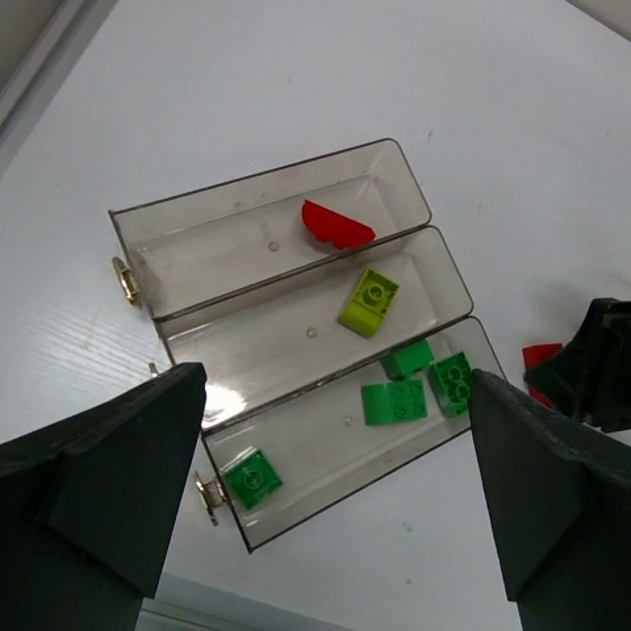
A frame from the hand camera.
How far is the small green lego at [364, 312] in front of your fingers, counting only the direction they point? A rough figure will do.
19 cm
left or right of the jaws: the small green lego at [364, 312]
right
